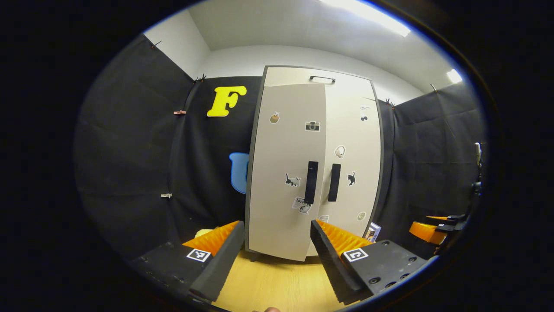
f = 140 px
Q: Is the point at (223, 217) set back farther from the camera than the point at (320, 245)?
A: Yes
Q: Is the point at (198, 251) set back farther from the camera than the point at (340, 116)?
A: No
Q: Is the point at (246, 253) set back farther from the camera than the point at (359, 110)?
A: Yes
